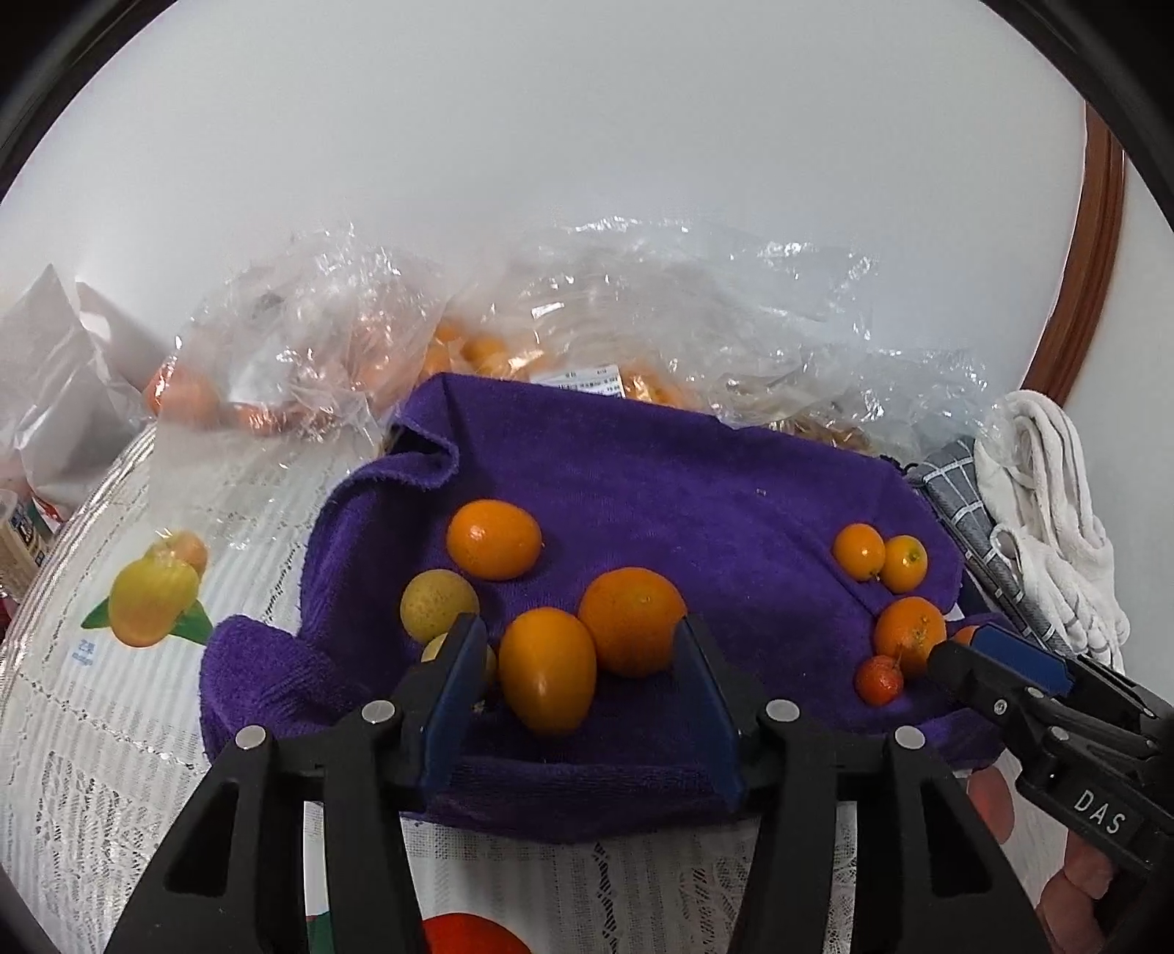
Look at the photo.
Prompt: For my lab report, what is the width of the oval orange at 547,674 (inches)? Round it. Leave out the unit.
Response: 1

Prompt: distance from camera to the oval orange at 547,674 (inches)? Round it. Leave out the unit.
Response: 5

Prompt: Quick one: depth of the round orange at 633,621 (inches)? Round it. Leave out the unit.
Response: 6

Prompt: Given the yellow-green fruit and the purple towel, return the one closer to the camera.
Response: yellow-green fruit

